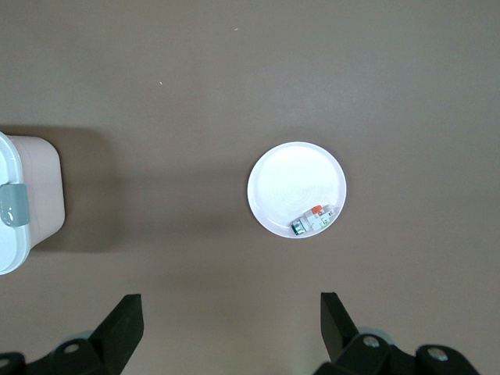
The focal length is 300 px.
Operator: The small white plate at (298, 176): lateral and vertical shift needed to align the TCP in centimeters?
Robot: right 10.3; up 3.5
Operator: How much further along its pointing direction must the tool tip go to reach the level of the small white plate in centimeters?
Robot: 41.9
